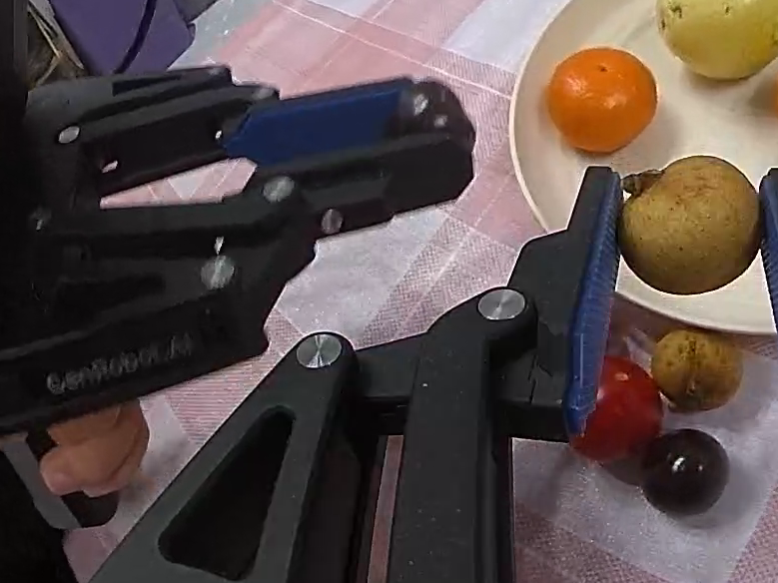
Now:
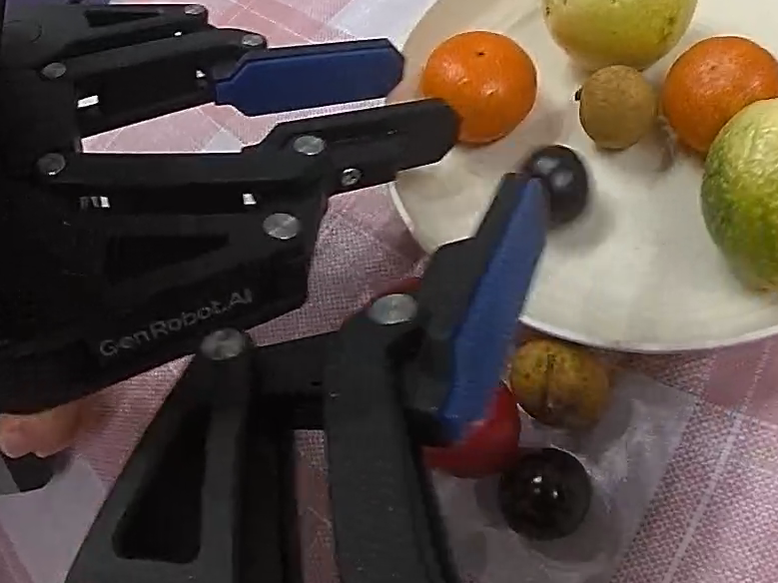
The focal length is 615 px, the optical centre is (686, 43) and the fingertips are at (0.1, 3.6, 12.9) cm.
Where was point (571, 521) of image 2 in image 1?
[710, 495]
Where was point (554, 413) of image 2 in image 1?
[695, 397]
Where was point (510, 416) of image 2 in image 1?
[653, 403]
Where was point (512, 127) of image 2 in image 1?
[636, 134]
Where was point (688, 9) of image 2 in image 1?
out of view
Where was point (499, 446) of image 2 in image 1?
[640, 431]
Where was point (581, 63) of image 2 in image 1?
[698, 71]
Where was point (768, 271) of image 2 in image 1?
out of view
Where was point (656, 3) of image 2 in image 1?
[766, 11]
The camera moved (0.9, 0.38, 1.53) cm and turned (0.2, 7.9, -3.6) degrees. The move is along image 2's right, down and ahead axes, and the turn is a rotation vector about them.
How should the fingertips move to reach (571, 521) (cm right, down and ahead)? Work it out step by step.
In image 1: (710, 495)
Lens distortion: too large to triangulate
Estimated depth ≈ 11.2 cm
Right of the camera ≈ -2.7 cm
Down from the camera ≈ 11.5 cm
From the fingertips = (right, down, depth) - fingertips = (-2.7, 11.5, 11.2) - (0.1, 3.6, 12.9) = (-2.8, 7.9, -1.7) cm
Would the fingertips close on that exact spot? no
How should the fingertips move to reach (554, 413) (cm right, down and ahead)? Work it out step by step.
In image 1: (695, 397)
Lens distortion: too large to triangulate
Estimated depth ≈ 13.1 cm
Right of the camera ≈ -3.3 cm
Down from the camera ≈ 9.3 cm
From the fingertips = (right, down, depth) - fingertips = (-3.3, 9.3, 13.1) - (0.1, 3.6, 12.9) = (-3.4, 5.7, 0.2) cm
Would the fingertips close on that exact spot? no
